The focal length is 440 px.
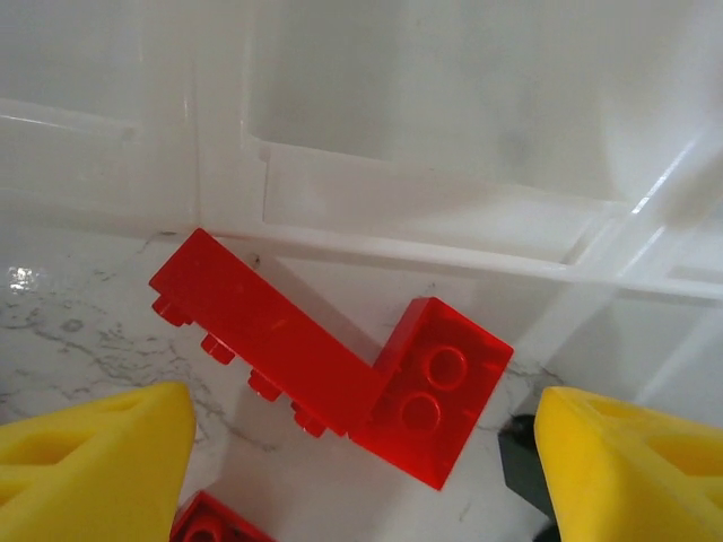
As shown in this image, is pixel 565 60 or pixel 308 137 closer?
pixel 308 137

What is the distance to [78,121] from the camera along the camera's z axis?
138 mm

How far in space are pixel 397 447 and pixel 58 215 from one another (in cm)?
12.4

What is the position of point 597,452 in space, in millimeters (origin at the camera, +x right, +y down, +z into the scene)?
(39, 30, 71)

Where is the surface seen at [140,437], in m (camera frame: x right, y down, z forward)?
(-0.037, 0.029, 0.075)

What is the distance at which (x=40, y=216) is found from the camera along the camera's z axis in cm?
13.3

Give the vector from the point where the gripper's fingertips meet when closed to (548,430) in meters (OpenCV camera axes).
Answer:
(0.037, 0.003, -0.006)

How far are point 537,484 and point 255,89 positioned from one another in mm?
156

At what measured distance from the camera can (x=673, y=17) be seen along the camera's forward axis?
187mm

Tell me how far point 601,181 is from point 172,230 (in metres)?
0.16

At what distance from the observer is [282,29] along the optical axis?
0.500 feet

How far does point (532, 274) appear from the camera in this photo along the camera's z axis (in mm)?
165

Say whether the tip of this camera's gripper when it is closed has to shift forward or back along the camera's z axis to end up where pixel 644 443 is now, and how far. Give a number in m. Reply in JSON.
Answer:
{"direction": "back", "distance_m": 0.027}

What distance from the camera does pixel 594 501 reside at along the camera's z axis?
2.83 inches

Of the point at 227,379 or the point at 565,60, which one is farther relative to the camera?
the point at 565,60

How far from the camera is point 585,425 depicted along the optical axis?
0.245 ft

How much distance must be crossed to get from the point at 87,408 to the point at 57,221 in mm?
81

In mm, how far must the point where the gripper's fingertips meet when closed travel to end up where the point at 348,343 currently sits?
54

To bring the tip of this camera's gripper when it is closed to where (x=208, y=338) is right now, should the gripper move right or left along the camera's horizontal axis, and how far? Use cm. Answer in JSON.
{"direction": "left", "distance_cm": 4.1}

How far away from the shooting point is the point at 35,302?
13.1 centimetres

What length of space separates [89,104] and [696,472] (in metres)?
0.17

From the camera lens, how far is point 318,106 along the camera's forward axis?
0.500 feet

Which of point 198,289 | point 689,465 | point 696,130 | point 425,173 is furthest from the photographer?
point 696,130

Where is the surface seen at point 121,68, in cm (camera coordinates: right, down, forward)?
(-7.7, -6.4, 14.0)

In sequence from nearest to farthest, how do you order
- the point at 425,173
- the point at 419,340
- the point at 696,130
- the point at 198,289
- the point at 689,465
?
the point at 689,465 → the point at 198,289 → the point at 419,340 → the point at 425,173 → the point at 696,130

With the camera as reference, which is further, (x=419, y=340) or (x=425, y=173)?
(x=425, y=173)

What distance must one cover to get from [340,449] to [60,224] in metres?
0.11
